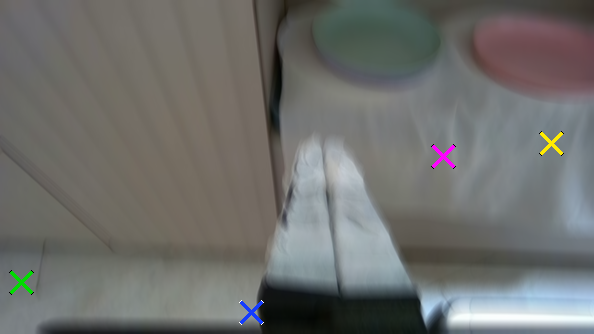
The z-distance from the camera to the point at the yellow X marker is 40.3 cm.
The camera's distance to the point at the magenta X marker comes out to 42.0 cm.
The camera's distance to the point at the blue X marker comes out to 65.8 cm.
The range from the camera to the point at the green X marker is 70.2 cm.
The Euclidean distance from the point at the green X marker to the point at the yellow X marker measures 108.1 cm.
